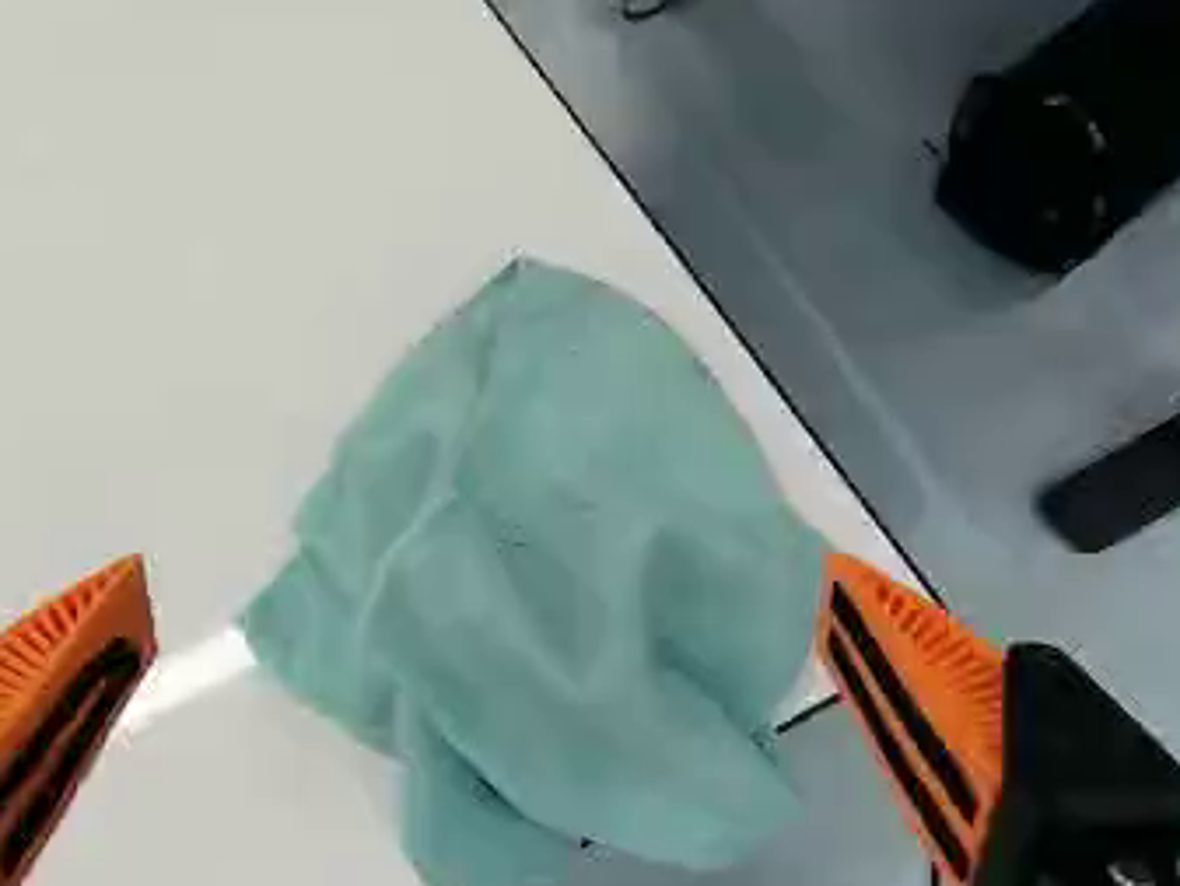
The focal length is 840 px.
Query: To pick up the towel located at (547, 562), how wide is it across? [cm]
Result: about 18.1 centimeters
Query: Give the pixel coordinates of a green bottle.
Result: not in this picture
